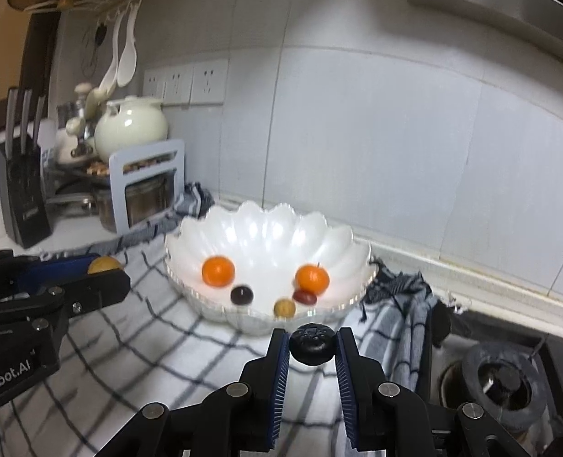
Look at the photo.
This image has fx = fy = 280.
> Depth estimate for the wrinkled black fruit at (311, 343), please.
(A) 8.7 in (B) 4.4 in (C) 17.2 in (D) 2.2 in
(B) 4.4 in
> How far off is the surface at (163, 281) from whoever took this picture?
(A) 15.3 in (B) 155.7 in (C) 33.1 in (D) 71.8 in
(A) 15.3 in
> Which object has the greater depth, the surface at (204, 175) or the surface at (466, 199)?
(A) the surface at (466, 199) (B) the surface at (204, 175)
(B) the surface at (204, 175)
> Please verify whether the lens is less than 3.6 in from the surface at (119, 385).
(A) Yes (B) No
(B) No
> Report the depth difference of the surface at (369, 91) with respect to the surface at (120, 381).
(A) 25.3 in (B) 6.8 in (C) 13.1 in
(B) 6.8 in
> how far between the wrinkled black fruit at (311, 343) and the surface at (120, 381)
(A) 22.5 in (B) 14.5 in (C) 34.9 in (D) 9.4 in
(D) 9.4 in
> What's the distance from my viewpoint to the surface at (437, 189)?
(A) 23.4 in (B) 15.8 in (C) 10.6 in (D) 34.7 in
(B) 15.8 in
